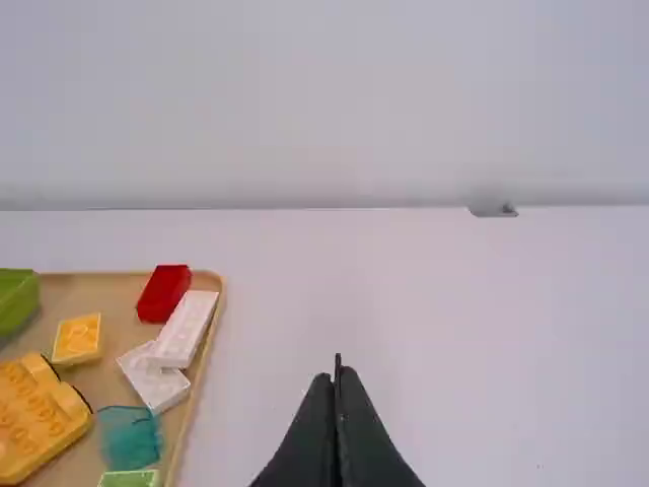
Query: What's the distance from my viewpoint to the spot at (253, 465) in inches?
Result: 10.4
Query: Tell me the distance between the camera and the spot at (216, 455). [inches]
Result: 10.6
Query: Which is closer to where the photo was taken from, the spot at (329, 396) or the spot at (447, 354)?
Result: spot at (329, 396)
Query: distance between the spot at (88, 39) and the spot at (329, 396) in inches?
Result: 22.0
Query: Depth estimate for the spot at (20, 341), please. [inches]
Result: 13.7
